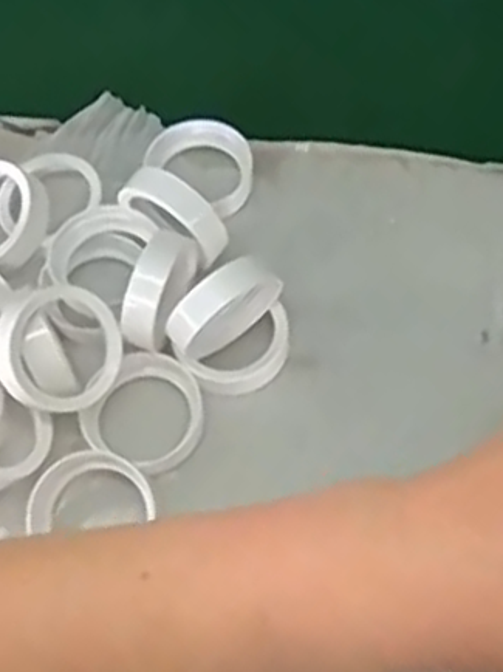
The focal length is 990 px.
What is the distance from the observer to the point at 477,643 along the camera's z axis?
0.24m

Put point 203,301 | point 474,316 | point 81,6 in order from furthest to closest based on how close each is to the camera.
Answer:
point 81,6
point 474,316
point 203,301

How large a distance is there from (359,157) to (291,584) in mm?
286

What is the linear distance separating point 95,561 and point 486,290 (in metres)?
0.25

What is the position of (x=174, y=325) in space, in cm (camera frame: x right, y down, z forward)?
(-3.2, -0.4, 41.2)

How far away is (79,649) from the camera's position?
0.27 meters

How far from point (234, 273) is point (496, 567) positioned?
0.20 m

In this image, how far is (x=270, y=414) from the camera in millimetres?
444

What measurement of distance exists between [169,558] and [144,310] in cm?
17.0

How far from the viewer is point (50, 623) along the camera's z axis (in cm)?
27.3

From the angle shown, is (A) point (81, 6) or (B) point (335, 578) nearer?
(B) point (335, 578)

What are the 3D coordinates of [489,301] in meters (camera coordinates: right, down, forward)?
(0.109, -0.016, 0.456)

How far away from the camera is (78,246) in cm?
46.5

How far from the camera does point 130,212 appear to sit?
0.46 metres

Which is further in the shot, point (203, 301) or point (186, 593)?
point (203, 301)

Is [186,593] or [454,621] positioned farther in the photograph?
[186,593]

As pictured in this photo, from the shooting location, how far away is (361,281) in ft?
1.53

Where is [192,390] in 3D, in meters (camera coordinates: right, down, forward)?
(-0.026, 0.024, 0.433)

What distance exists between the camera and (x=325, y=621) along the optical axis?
10.14 inches

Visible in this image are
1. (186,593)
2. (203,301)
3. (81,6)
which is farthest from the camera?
(81,6)

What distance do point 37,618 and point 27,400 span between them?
0.15 metres

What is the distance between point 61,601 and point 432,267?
259 millimetres

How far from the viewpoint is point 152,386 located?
1.468ft
